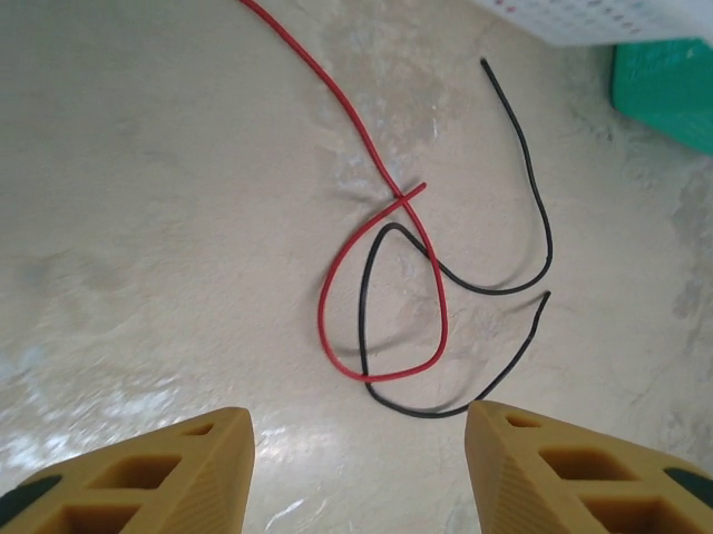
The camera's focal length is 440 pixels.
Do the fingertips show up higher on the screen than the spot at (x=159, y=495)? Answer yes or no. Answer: Yes.
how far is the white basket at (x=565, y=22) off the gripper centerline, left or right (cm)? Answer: Centering the tool tip on the white basket at (x=565, y=22) calls for a sideways translation of 11.5 centimetres to the right.
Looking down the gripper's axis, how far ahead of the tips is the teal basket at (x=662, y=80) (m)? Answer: Moving straight along its axis, the tool tip reaches the level of the teal basket at (x=662, y=80) after 0.248 metres.
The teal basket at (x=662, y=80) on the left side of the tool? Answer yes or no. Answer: no
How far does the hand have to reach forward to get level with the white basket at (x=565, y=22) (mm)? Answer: The white basket at (x=565, y=22) lies ahead of the gripper tips, along the gripper axis, by 202 millimetres.
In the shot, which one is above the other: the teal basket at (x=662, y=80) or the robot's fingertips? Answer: In the shot, the teal basket at (x=662, y=80) is above the robot's fingertips.
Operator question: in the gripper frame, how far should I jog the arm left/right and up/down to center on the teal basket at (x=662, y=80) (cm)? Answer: To line the gripper up with the teal basket at (x=662, y=80) in its own frame, it should move 20.7 centimetres to the right and 5.6 centimetres up.
